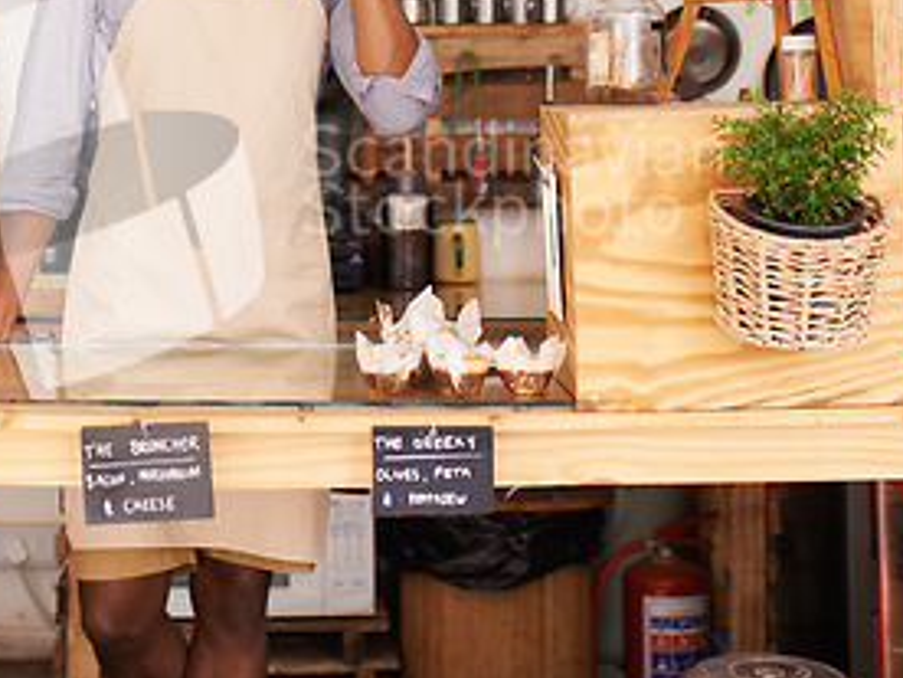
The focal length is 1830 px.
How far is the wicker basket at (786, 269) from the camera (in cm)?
184.1
